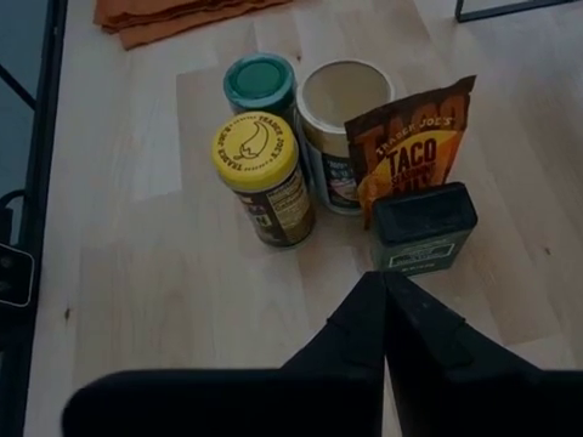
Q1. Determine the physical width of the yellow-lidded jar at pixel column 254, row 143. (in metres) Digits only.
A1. 0.039

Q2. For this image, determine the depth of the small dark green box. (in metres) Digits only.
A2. 0.230

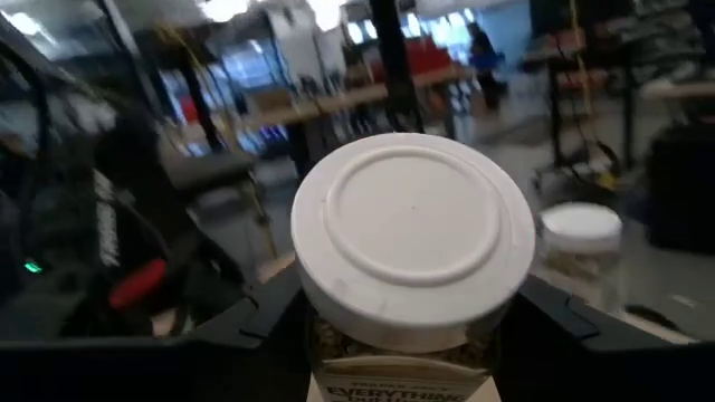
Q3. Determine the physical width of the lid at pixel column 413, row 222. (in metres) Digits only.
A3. 0.047

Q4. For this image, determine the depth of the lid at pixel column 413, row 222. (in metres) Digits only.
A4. 0.070

